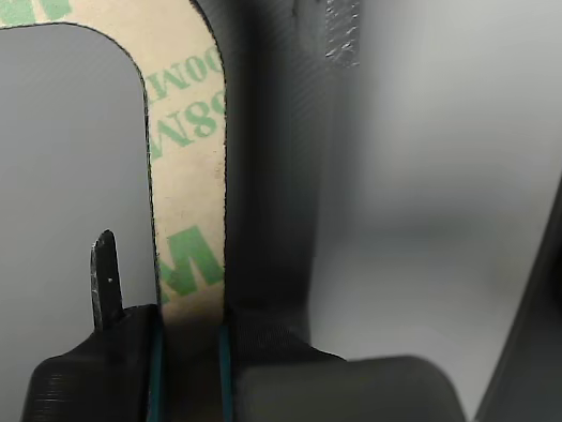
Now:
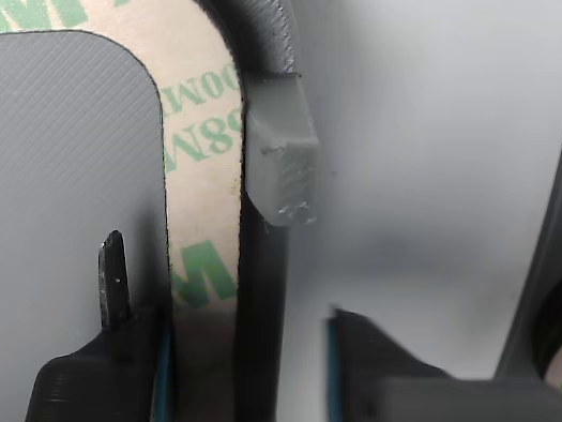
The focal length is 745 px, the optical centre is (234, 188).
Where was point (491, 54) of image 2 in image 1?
out of view
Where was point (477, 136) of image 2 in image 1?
[510, 63]
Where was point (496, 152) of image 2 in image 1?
[526, 81]
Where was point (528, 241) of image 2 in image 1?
[555, 174]
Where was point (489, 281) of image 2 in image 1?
[518, 211]
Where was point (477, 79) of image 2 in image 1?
[510, 9]
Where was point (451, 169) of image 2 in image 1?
[484, 93]
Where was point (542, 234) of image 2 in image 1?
out of view
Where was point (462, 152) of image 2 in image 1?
[495, 77]
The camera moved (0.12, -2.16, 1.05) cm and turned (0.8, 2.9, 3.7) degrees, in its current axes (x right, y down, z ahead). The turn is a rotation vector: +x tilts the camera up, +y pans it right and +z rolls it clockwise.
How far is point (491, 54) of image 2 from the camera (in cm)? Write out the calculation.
In image 1: out of view, so can't triangulate
Depth by eye ≈ 16.0 cm
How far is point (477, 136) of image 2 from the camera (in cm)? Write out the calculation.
In image 1: (510, 63)
Lens distortion: too large to triangulate
Depth by eye ≈ 17.2 cm
